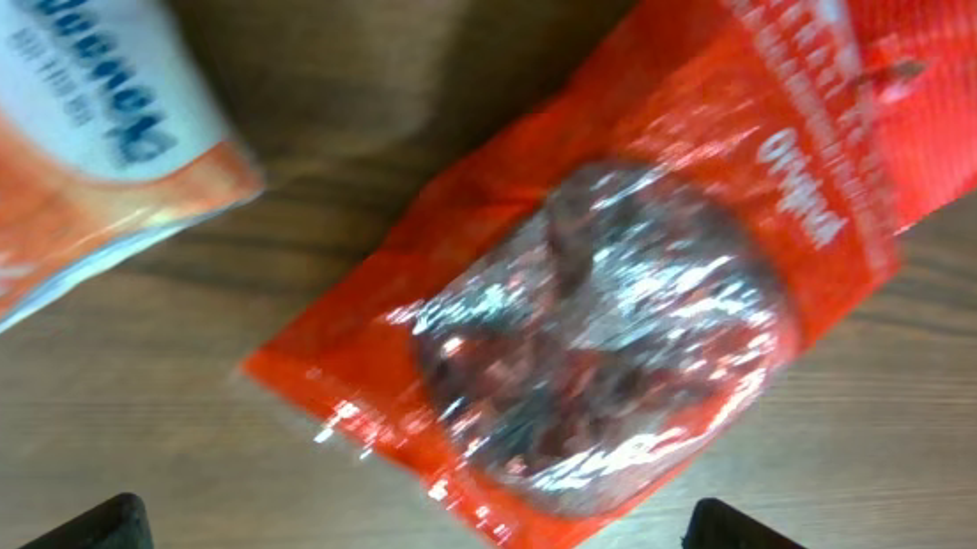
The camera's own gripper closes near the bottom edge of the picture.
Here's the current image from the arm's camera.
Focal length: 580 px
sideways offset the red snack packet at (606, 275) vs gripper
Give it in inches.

1.4 inches to the right to line up with the red snack packet at (606, 275).

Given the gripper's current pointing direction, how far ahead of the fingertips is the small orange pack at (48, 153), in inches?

That'd be 0.4 inches.

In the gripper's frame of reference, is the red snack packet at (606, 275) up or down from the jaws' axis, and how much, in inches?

It's 1.3 inches up.

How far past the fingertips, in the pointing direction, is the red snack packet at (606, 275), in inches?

About 1.2 inches.

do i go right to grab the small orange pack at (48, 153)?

Nope.

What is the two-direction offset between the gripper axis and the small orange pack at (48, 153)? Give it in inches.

The in-plane displacement from the gripper axis to the small orange pack at (48, 153) amounts to 2.0 inches to the left and 2.3 inches up.

